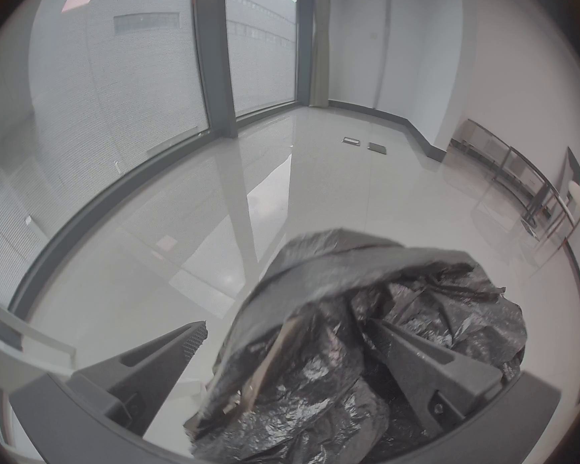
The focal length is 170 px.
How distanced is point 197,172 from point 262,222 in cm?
43.5

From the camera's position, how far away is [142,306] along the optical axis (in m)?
0.29

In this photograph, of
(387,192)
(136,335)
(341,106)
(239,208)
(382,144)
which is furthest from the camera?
(341,106)

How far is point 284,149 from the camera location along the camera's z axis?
85.4cm

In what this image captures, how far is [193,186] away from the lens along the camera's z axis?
60.0cm

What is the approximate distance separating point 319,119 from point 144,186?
1.46m

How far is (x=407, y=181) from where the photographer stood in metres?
0.72

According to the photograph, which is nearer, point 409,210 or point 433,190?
point 409,210

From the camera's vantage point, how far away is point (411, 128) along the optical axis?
1.54 meters

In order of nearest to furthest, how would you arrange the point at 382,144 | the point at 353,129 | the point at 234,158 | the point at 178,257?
the point at 178,257 → the point at 234,158 → the point at 382,144 → the point at 353,129

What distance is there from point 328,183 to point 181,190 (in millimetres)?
561

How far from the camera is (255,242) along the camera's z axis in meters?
0.44

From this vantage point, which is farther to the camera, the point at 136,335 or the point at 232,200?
the point at 232,200

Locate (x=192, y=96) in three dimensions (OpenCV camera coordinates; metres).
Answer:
(-0.529, -0.759, 0.727)

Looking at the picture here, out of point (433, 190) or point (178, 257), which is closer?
point (178, 257)

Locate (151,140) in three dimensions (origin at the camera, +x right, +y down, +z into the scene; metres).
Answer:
(-0.657, -0.449, 0.625)

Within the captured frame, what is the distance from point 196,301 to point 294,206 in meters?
0.38

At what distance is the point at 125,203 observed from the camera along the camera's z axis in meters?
0.52

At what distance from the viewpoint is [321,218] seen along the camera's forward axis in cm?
51.3

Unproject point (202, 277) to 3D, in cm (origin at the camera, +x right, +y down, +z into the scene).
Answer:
(-19.9, 10.4, 35.9)

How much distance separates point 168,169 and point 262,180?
48.9 cm

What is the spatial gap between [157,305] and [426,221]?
85.5cm

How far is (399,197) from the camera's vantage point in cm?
62.3
